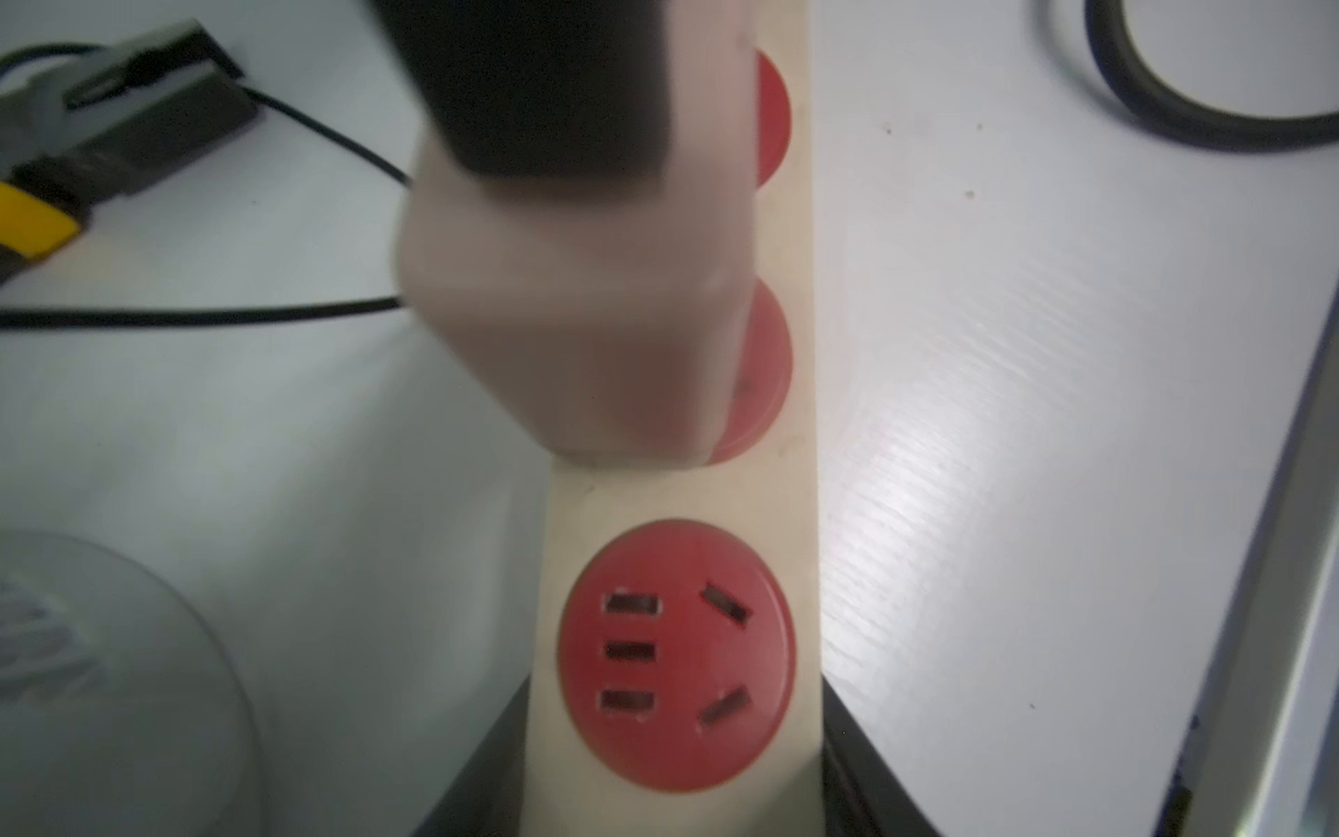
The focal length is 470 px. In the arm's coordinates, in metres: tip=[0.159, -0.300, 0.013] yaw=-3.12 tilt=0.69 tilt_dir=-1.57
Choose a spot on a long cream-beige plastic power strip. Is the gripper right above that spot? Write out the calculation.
Long cream-beige plastic power strip: at (653, 492)
Where the gripper would land: (668, 672)
Offset right in the picture ≈ -0.003 m
Offset up in the picture ≈ 0.034 m
Picture right, in the arm's axes = (cos(yaw), sin(yaw)) = (cos(-3.12), sin(-3.12)) = (-1.000, -0.022)
Picture up, in the arm's axes = (-sin(yaw), cos(yaw)) = (0.022, -1.000)
Move = offset right × picture right + offset up × picture up = -0.003 × (-1.000, -0.022) + 0.034 × (0.022, -1.000) = (0.004, -0.034) m
Goal = tip + move = (0.159, -0.300) + (0.004, -0.034) = (0.163, -0.334) m
Distance to move = √(0.004² + (-0.034)²) = 0.034 m
Lined up (within 0.02 m)? 0.034 ≥ 0.02, so no
